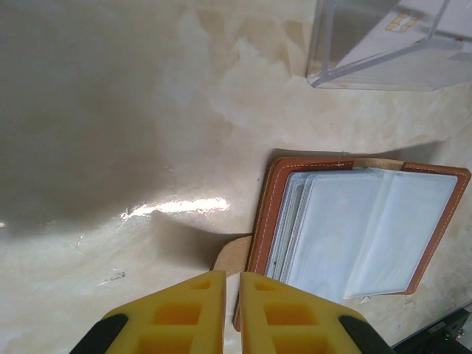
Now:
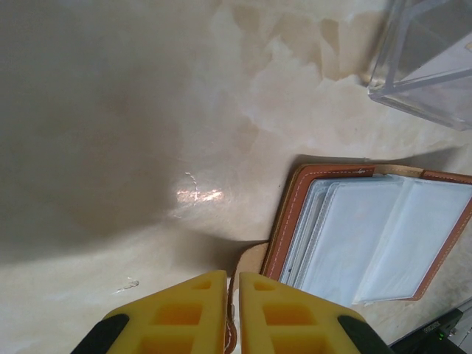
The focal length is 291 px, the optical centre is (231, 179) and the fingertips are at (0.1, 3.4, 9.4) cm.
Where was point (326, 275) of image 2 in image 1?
[313, 267]
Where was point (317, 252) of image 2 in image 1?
[301, 244]
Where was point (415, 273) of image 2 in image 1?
[406, 266]
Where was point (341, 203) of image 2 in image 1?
[321, 195]
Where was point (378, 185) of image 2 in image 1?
[357, 177]
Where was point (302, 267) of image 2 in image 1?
[286, 259]
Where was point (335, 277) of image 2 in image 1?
[322, 270]
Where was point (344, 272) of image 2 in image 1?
[331, 265]
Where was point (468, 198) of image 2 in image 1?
[452, 189]
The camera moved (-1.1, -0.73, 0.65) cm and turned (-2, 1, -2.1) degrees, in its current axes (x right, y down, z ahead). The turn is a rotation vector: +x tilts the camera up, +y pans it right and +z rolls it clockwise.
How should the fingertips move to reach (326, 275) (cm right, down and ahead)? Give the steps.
Same point in image 1: (313, 267)
Lens distortion: small
With the camera's turn undone = (313, 267) rotated by (2, -1, 2.1) degrees = (304, 258)
Parallax in x = 304 - 326 = -22 px
Pixels from centre = 304 - 231 = 73 px
Depth = (focal length * move right - pixels from centre * move ahead) / parallax = (291 * (-1.1) - 73 * 0.65) / (-22) = (-320.1 - 47.45) / (-22) = -367.55 / (-22) = 16.7 cm
Right of the camera = (x - centre x) * depth / focal length = (326 - 231) * 16.7 / 291 = 5.5 cm
Down from the camera = (y - centre y) * depth / focal length = (275 - 179) * 16.7 / 291 = 5.5 cm
Offset = (right, down, depth) - fingertips = (5.5, 5.5, 16.7) - (0.1, 3.4, 9.4) = (5.4, 2.1, 7.3) cm
Between the fingers? no
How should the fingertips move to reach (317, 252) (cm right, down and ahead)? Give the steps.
Same point in image 1: (301, 244)
Lens distortion: small
With the camera's turn undone = (301, 244) rotated by (2, -1, 2.1) degrees = (293, 236)
Parallax in x = 293 - 317 = -24 px
Pixels from centre = 293 - 231 = 62 px
Depth = (focal length * move right - pixels from centre * move ahead) / parallax = (291 * (-1.1) - 62 * 0.65) / (-24) = (-320.1 - 40.3) / (-24) = -360.4 / (-24) = 15.0 cm
Right of the camera = (x - centre x) * depth / focal length = (317 - 231) * 15.0 / 291 = 4.4 cm
Down from the camera = (y - centre y) * depth / focal length = (252 - 179) * 15.0 / 291 = 3.8 cm
Offset = (right, down, depth) - fingertips = (4.4, 3.8, 15.0) - (0.1, 3.4, 9.4) = (4.3, 0.4, 5.6) cm
Between the fingers? no
